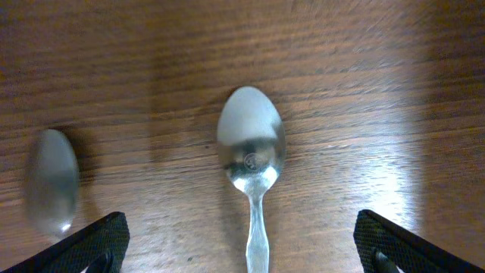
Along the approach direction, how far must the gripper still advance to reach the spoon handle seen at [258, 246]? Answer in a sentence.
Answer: Ignoring sideways offset, the spoon handle seen at [258, 246] is ahead of the fingertips along the tool axis by 13 mm.
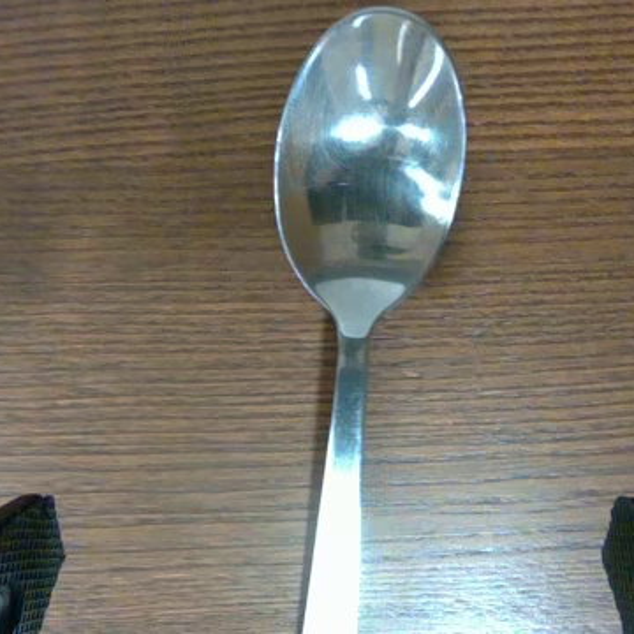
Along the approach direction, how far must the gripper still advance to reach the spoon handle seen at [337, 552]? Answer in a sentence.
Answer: Ignoring sideways offset, the spoon handle seen at [337, 552] is ahead of the fingertips along the tool axis by 37 mm.
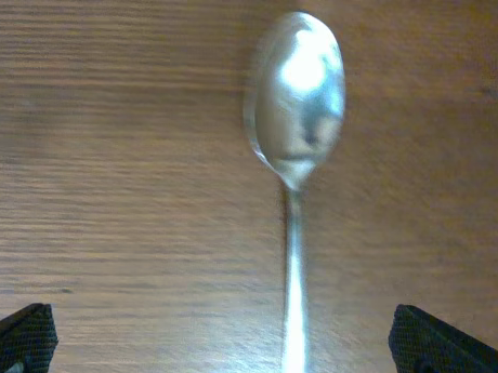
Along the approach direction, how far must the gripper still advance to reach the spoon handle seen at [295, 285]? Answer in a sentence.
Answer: Ignoring sideways offset, the spoon handle seen at [295, 285] is ahead of the fingertips along the tool axis by 62 mm.
